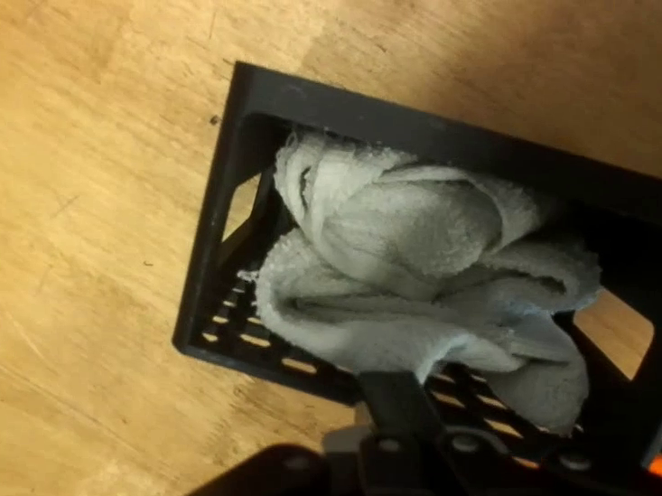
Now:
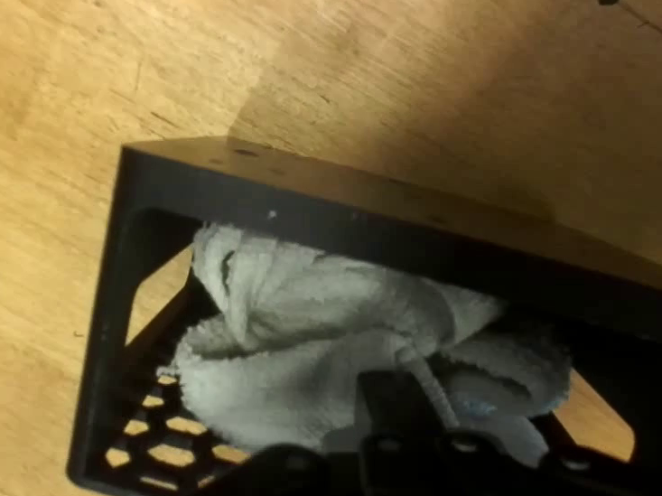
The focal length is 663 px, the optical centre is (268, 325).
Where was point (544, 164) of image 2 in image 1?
[580, 112]
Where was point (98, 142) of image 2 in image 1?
[174, 86]
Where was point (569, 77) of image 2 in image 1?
[607, 30]
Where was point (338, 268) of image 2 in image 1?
[401, 182]
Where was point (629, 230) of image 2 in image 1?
[656, 174]
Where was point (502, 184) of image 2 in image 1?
[541, 130]
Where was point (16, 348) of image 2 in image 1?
[91, 275]
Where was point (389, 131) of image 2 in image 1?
[439, 79]
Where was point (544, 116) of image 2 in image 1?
[582, 67]
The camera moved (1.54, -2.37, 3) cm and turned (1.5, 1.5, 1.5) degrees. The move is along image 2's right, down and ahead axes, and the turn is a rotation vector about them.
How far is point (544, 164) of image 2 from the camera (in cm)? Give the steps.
Same point in image 1: (580, 112)
Lens distortion: small
With the camera's turn undone = (580, 112) rotated by (-1.5, -1.5, -1.5) degrees = (551, 126)
Disparity in y = 126 - 164 = -38 px
Pixels from centre = 126 - 325 = -199 px
Depth = (focal length * move down - pixels from centre * move ahead) / disparity = (663 * (-2.37) - (-199) * 3) / (-38) = (-1571.31 - (-597)) / (-38) = -974.31 / (-38) = 25.6 cm
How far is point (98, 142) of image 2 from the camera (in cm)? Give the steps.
Same point in image 1: (174, 86)
Lens distortion: small
With the camera's turn undone = (174, 86) rotated by (-1.5, -1.5, -1.5) degrees = (151, 107)
Disparity in x = 151 - 98 = 53 px
Pixels from centre = 151 - 268 = -117 px
Depth = (focal length * move right - pixels from centre * move ahead) / disparity = (663 * 1.54 - (-117) * 3) / 53 = (1021.02 - (-351)) / 53 = 1372.02 / 53 = 25.9 cm
